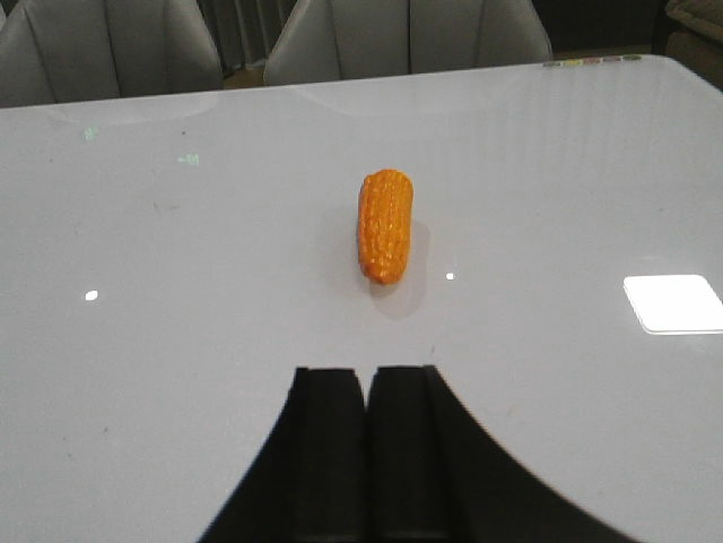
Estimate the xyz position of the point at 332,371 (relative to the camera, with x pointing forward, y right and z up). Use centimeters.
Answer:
(11.3, -0.5, -2.3)

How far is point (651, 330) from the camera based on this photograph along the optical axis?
13.73 inches

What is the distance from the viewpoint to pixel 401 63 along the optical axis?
1.011 meters

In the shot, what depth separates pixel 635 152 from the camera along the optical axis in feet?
1.826

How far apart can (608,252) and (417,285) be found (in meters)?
0.147

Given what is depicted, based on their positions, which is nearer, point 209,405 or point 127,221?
point 209,405

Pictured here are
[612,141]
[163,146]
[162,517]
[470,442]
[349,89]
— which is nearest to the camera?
[470,442]

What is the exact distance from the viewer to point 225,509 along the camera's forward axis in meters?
0.072

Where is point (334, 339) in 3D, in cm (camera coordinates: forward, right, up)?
(37.1, -1.5, -5.4)

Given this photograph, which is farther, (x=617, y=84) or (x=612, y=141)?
(x=617, y=84)

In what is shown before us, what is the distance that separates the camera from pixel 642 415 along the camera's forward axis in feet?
0.979

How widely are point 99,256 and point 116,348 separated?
138mm

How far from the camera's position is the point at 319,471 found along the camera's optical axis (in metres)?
0.082

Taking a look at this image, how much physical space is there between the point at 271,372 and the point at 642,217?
0.322 metres

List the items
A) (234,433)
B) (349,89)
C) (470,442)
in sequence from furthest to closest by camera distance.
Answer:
1. (349,89)
2. (234,433)
3. (470,442)

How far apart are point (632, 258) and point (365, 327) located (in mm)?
204

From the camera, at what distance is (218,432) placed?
317mm

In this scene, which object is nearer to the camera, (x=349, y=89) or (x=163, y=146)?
(x=163, y=146)

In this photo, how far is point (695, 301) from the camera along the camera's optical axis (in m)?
0.367

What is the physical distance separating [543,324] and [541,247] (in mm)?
91

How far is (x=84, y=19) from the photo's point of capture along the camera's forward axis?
113.9cm

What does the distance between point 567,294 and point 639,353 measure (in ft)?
0.212

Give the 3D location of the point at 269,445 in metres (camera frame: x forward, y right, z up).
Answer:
(0.088, -0.014, -0.029)
